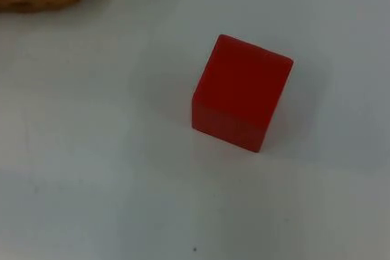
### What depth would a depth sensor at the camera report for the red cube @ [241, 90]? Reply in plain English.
It's 32.8 cm away.

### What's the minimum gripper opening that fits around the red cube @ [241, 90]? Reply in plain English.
Just about 4.9 cm.

